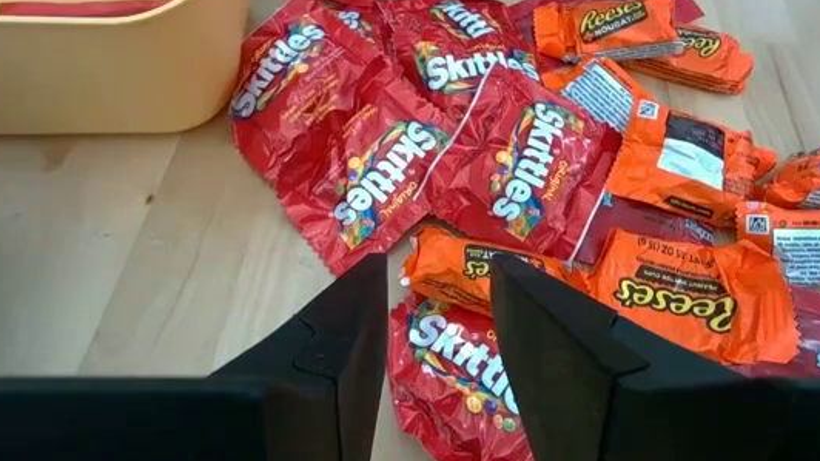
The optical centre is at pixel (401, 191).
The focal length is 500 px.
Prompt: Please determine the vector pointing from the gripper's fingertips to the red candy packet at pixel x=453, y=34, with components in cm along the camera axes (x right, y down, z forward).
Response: (1.6, -9.8, 14.2)

